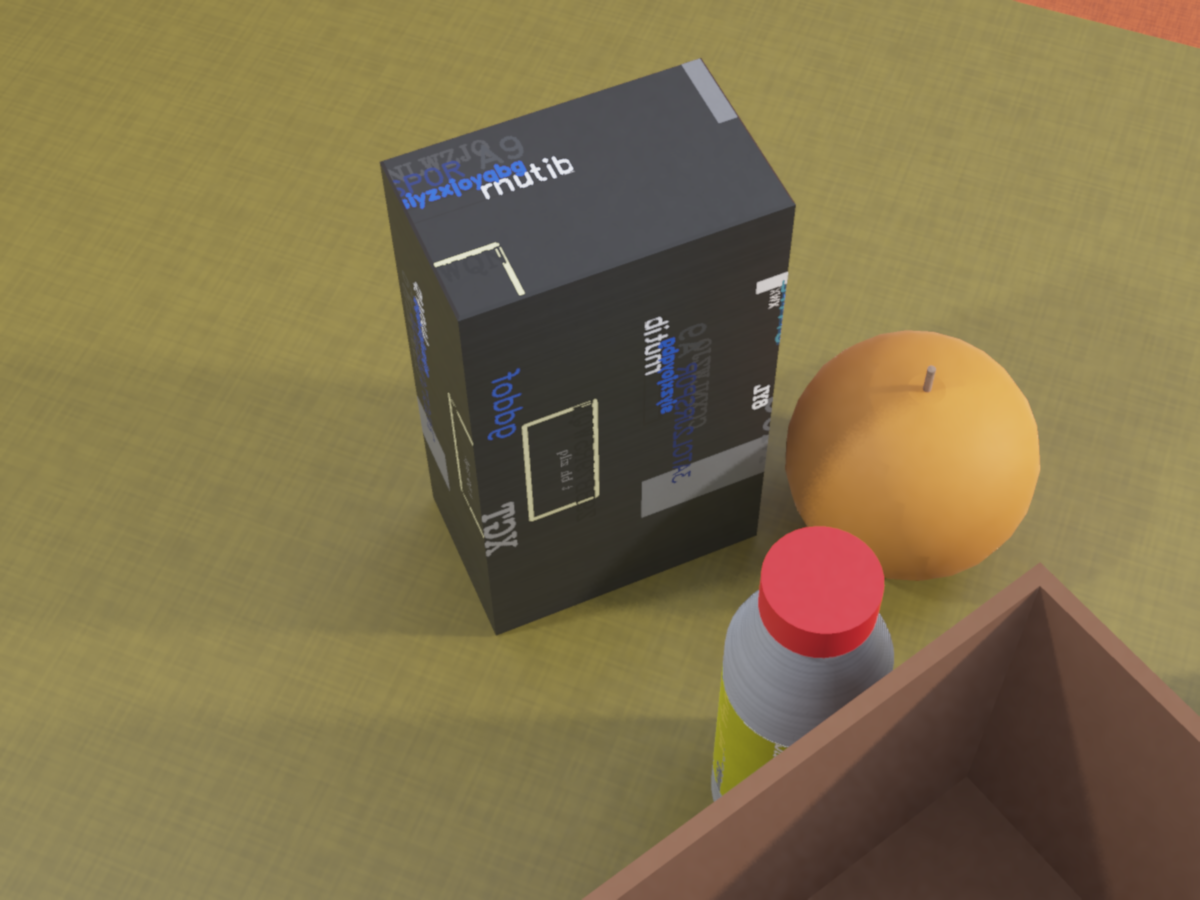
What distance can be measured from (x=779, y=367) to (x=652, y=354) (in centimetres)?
15.5

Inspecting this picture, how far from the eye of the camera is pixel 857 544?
0.460m

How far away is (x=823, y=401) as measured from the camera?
0.564 m

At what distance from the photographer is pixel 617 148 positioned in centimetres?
48.1

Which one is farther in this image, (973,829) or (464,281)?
(973,829)

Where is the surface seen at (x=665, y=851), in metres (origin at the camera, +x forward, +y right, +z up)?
(0.424, 0.015, -0.091)

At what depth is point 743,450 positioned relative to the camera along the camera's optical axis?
0.559 meters

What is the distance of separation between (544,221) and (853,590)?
12.0 cm

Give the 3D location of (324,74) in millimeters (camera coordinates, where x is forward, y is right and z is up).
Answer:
(725, -107, 146)

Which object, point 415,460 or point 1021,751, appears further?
point 415,460

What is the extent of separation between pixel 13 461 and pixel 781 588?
0.982 ft

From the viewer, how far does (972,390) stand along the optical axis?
0.553m

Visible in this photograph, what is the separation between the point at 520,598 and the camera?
0.575 metres

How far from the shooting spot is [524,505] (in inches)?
20.96

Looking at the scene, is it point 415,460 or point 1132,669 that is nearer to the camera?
point 1132,669

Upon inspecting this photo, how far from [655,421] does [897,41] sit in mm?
276

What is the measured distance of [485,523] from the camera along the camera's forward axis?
1.744 feet
